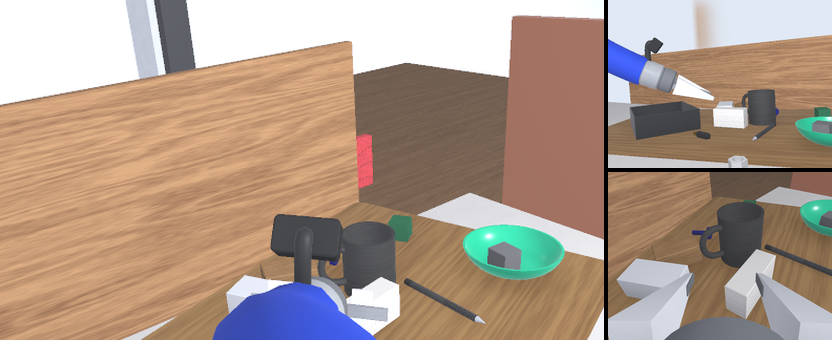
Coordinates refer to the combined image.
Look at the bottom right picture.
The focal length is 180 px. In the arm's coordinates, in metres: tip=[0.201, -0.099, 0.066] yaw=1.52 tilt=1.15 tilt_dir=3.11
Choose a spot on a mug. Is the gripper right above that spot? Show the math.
Mug: at (736, 233)
Spot straight below the gripper: (728, 318)
Gap right in the picture ≈ 0.015 m
Gap up in the picture ≈ 0.091 m
Picture right, in the arm's axes = (cos(yaw), sin(yaw)) = (cos(1.52), sin(1.52)) = (0.051, 0.999)
Picture up, in the arm's axes = (-sin(yaw), cos(yaw)) = (-0.999, 0.051)
Move = gap right × picture right + gap up × picture up = 0.015 × (0.051, 0.999) + 0.091 × (-0.999, 0.051) = (-0.090, 0.020) m
Goal = tip + move = (0.201, -0.099) + (-0.090, 0.020) = (0.111, -0.079) m
Distance to move = √((-0.090)² + 0.020²) = 0.092 m
Lined up (within 0.02 m)? 0.092 ≥ 0.02, so no
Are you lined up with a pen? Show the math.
Pen: at (799, 260)
Spot straight below the gripper: (728, 318)
Gap right in the picture ≈ 0.115 m
Gap up in the picture ≈ 0.095 m
Picture right, in the arm's axes = (cos(yaw), sin(yaw)) = (cos(1.52), sin(1.52)) = (0.051, 0.999)
Picture up, in the arm's axes = (-sin(yaw), cos(yaw)) = (-0.999, 0.051)
Move = gap right × picture right + gap up × picture up = 0.115 × (0.051, 0.999) + 0.095 × (-0.999, 0.051) = (-0.089, 0.120) m
Goal = tip + move = (0.201, -0.099) + (-0.089, 0.120) = (0.112, 0.021) m
Distance to move = √((-0.089)² + 0.120²) = 0.149 m
Lined up (within 0.02 m)? 0.149 ≥ 0.02, so no
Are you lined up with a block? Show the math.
Block: at (745, 284)
Spot straight below the gripper: (728, 318)
Gap right in the picture ≈ 0.022 m
Gap up in the picture ≈ 0.014 m
Picture right, in the arm's axes = (cos(yaw), sin(yaw)) = (cos(1.52), sin(1.52)) = (0.051, 0.999)
Picture up, in the arm's axes = (-sin(yaw), cos(yaw)) = (-0.999, 0.051)
Move = gap right × picture right + gap up × picture up = 0.022 × (0.051, 0.999) + 0.014 × (-0.999, 0.051) = (-0.013, 0.023) m
Goal = tip + move = (0.201, -0.099) + (-0.013, 0.023) = (0.188, -0.076) m
Distance to move = √((-0.013)² + 0.023²) = 0.026 m
Lined up (within 0.02 m)? 0.026 ≥ 0.02, so no
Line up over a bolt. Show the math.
Bolt: at (700, 233)
Spot straight below the gripper: (728, 318)
Gap right in the picture ≈ -0.050 m
Gap up in the picture ≈ 0.179 m
Picture right, in the arm's axes = (cos(yaw), sin(yaw)) = (cos(1.52), sin(1.52)) = (0.051, 0.999)
Picture up, in the arm's axes = (-sin(yaw), cos(yaw)) = (-0.999, 0.051)
Move = gap right × picture right + gap up × picture up = -0.050 × (0.051, 0.999) + 0.179 × (-0.999, 0.051) = (-0.181, -0.041) m
Goal = tip + move = (0.201, -0.099) + (-0.181, -0.041) = (0.020, -0.140) m
Distance to move = √((-0.181)² + (-0.041)²) = 0.186 m
Lined up already (within 0.02 m)? 0.186 ≥ 0.02, so no
